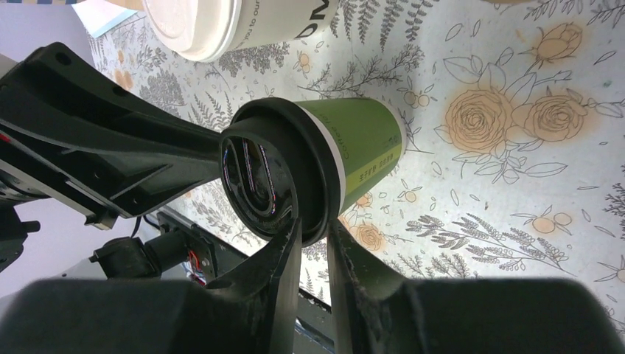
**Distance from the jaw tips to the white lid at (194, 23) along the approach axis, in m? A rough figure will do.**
0.09 metres

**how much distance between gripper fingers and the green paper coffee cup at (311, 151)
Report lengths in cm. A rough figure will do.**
3 centimetres

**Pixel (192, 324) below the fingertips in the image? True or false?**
true

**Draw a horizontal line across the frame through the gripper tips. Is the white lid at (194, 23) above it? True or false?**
true

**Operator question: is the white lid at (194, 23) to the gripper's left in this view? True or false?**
true

